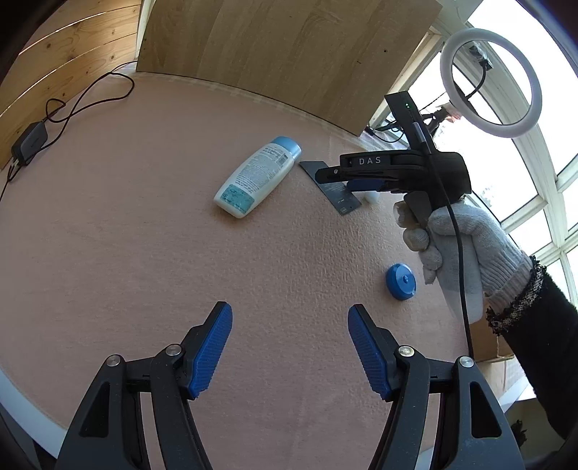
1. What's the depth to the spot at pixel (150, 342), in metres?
Looking through the camera, the spot at pixel (150, 342) is about 0.142 m away.
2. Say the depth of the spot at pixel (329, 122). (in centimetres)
The estimated depth of the spot at pixel (329, 122) from the camera is 41.6 cm.
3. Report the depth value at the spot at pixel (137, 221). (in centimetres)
The camera is separated from the spot at pixel (137, 221) by 18.1 cm.
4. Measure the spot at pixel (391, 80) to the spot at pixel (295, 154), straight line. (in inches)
Measured in 3D, the distance from the spot at pixel (391, 80) to the spot at pixel (295, 154) is 11.7 in.
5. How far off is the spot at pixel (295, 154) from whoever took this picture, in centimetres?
The distance between the lens and the spot at pixel (295, 154) is 27.4 cm.
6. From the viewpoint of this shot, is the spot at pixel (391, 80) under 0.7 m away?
Yes
